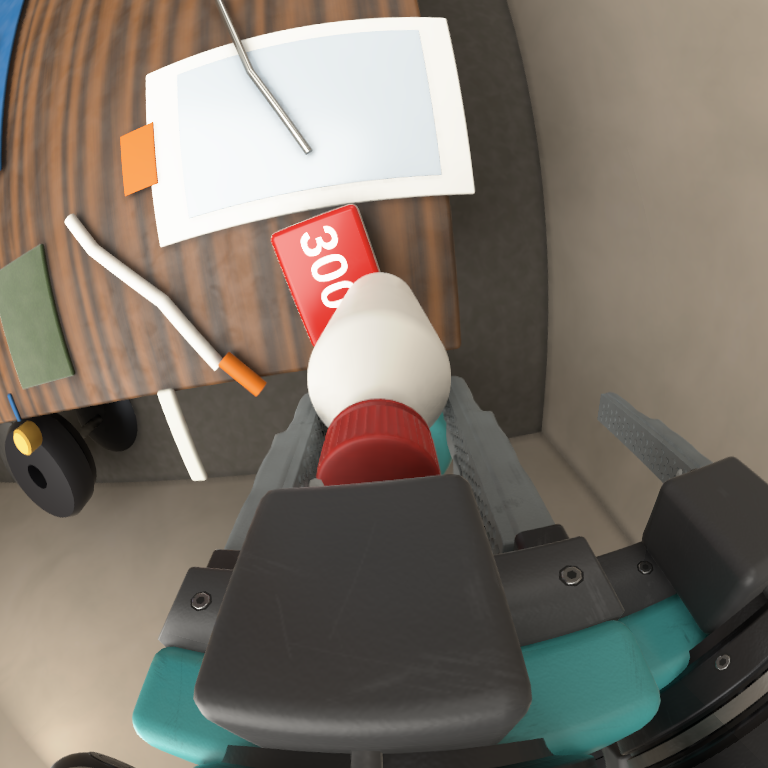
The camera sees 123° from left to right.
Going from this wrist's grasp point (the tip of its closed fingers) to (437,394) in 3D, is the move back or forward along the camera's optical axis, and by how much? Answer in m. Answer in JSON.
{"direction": "back", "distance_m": 0.046}

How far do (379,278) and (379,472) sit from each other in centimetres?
17.3

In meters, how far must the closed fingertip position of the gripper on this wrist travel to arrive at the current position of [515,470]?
0.084

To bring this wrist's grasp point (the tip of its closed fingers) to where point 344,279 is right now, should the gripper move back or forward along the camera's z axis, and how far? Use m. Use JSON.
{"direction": "forward", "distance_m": 0.199}

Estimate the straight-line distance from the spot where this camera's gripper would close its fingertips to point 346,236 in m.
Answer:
0.246

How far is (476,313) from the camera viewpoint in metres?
1.201

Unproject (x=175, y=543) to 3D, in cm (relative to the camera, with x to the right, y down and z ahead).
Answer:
(-73.2, 56.0, 102.0)

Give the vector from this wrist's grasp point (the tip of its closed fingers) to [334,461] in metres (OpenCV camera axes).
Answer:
(-0.011, 0.010, -0.090)

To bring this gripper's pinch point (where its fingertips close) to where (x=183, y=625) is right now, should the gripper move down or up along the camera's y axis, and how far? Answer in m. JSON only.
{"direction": "down", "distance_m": 0.036}

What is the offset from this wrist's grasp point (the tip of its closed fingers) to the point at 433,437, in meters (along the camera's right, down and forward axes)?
(0.129, 0.131, 0.746)

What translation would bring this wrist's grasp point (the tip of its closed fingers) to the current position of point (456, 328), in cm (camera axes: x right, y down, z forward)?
(9.3, -7.9, 28.2)

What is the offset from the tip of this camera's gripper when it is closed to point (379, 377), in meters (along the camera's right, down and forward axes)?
(-0.001, -0.010, -0.062)

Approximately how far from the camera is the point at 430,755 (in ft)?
0.074

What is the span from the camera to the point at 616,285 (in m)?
0.791

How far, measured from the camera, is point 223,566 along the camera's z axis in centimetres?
6.9

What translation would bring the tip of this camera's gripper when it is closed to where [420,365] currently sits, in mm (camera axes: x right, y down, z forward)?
(12, -14, -52)

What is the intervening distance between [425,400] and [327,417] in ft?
0.109

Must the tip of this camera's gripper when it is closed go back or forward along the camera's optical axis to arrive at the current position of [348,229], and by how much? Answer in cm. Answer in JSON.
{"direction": "forward", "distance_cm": 17.9}

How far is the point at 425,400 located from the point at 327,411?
3.2 centimetres

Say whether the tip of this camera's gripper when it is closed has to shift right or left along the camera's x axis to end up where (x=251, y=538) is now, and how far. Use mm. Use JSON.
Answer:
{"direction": "left", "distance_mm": 17}
